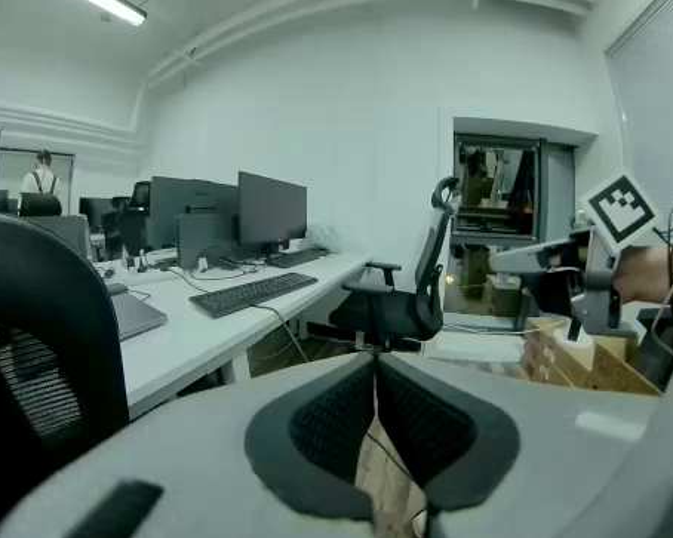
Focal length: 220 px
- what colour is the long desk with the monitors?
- the desk is white.
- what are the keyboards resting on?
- the keyboards are on the desk.
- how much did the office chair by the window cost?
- can't tell from the photo
- So is the keyboard at pixel (x=251, y=294) further from the camera than 1.6 ft, would you say?
- Yes.
